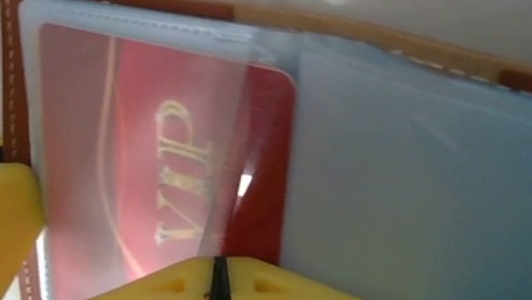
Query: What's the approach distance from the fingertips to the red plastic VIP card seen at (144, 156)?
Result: roughly 1.6 centimeters
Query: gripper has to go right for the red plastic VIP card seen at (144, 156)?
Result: no
